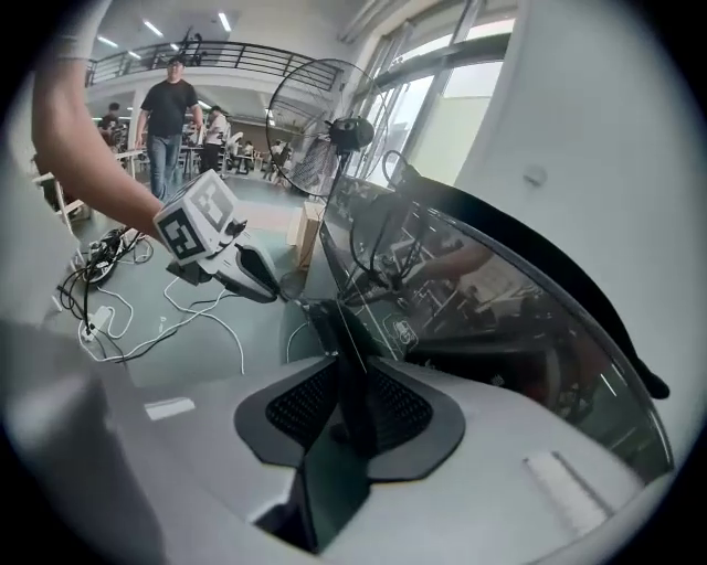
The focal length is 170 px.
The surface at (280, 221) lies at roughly 201.2 cm from the camera.
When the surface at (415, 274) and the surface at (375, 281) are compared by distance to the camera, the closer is the surface at (415, 274).
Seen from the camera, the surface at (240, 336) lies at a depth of 74.4 cm.
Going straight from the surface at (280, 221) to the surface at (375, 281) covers 224.6 cm.
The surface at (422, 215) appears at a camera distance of 11.0 cm.
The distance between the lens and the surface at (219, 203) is 15.4 cm.
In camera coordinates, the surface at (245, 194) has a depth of 249.0 cm.
